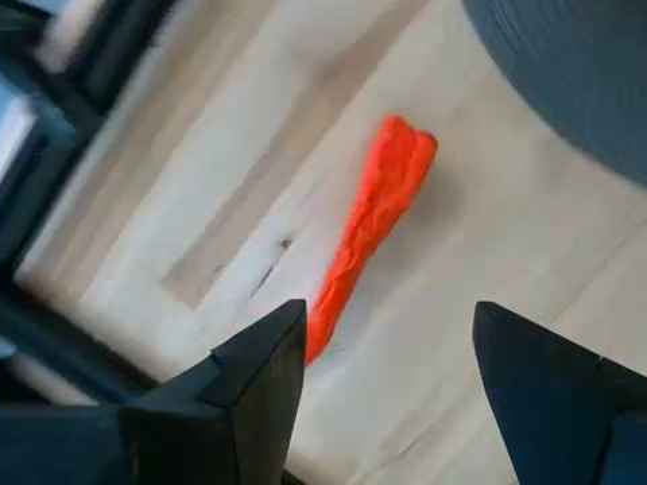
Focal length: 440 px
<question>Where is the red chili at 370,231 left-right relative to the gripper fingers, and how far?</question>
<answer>Close to 0.2 inches left.</answer>
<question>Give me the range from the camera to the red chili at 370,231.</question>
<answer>About 8.2 inches.</answer>
